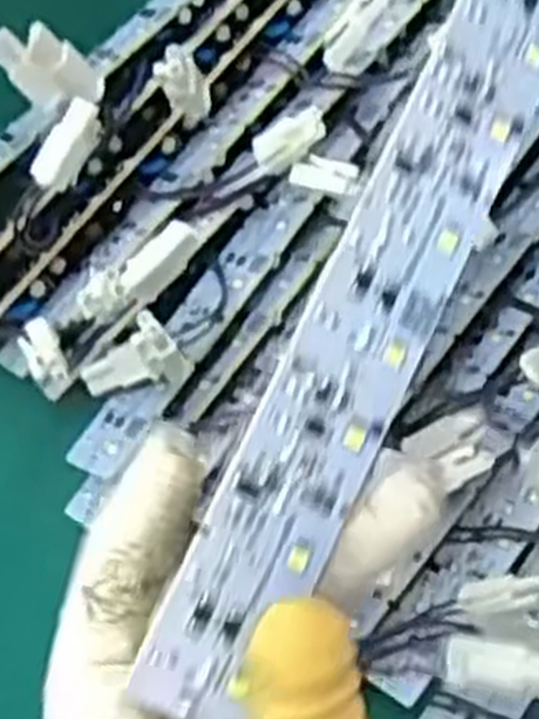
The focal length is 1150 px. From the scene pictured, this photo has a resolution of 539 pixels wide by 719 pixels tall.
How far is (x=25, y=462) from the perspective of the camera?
0.369m

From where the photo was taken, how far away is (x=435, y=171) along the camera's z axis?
211 mm

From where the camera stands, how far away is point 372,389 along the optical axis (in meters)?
0.204

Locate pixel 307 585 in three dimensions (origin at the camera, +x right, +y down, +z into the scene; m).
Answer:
(0.007, 0.039, 0.197)

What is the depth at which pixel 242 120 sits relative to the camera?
0.386 meters

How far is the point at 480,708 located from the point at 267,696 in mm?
167

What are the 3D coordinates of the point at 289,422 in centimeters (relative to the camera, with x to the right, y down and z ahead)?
(0.4, 1.1, 19.7)

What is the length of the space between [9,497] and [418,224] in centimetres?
20.4

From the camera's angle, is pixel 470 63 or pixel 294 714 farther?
pixel 470 63

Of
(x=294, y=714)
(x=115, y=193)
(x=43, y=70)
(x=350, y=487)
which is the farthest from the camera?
(x=115, y=193)

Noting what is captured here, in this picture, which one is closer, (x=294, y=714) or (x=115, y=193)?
(x=294, y=714)

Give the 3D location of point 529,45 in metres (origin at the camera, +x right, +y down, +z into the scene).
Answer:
(0.049, -0.059, 0.219)

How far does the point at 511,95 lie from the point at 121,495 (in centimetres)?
10.3

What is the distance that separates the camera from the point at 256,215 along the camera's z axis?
1.238ft

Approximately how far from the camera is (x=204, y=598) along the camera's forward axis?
190mm

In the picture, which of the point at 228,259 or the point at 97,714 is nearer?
the point at 97,714

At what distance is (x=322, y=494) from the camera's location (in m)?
0.199

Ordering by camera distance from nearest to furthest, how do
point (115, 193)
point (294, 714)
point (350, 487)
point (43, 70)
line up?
point (294, 714) < point (350, 487) < point (43, 70) < point (115, 193)

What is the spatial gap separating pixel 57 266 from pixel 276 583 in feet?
0.687

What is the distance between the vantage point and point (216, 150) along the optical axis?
0.387m

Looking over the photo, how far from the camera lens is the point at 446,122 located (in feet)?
0.697

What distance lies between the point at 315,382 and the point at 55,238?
0.199m
